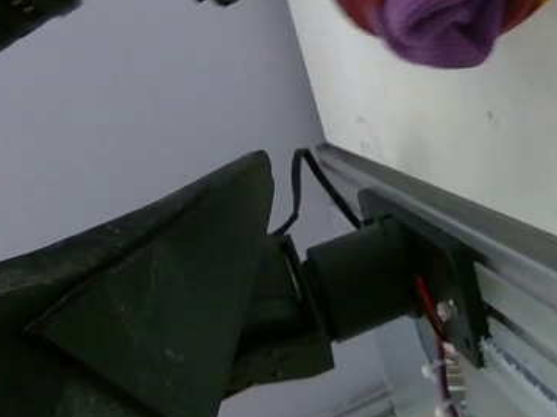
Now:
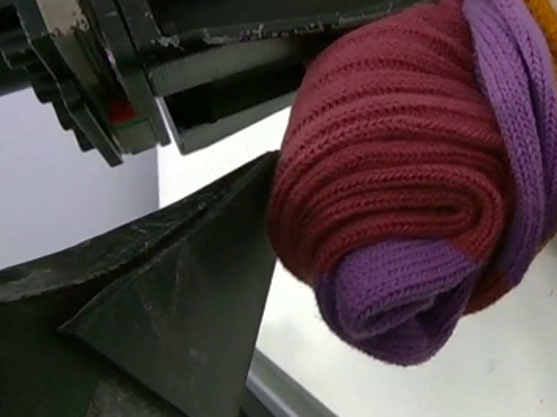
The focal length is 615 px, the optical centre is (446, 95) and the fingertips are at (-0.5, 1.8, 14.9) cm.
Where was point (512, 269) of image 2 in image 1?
out of view
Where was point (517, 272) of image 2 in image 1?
out of view
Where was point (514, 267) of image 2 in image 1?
out of view
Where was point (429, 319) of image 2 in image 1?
[472, 31]
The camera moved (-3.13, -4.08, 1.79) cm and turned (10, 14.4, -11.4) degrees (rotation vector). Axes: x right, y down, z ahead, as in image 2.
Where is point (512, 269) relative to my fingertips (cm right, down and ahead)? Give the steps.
Match in image 1: out of view, so can't triangulate
Depth by eye ≈ 13.3 cm
Right of the camera = (x - centre x) · depth / focal length = (512 - 446) · 13.3 / 615 = 1.4 cm
Down from the camera = (y - centre y) · depth / focal length = (269 - 95) · 13.3 / 615 = 3.8 cm
From the fingertips = (right, down, depth) - fingertips = (1.4, 3.8, 13.3) - (-0.5, 1.8, 14.9) = (1.9, 2.0, -1.6) cm
Between the fingers? maybe
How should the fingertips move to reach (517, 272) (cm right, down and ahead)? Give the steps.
Match in image 1: out of view, so can't triangulate
Depth by eye ≈ 13.3 cm
Right of the camera = (x - centre x) · depth / focal length = (517 - 446) · 13.3 / 615 = 1.5 cm
Down from the camera = (y - centre y) · depth / focal length = (272 - 95) · 13.3 / 615 = 3.8 cm
From the fingertips = (right, down, depth) - fingertips = (1.5, 3.8, 13.3) - (-0.5, 1.8, 14.9) = (2.0, 2.0, -1.6) cm
Between the fingers? maybe
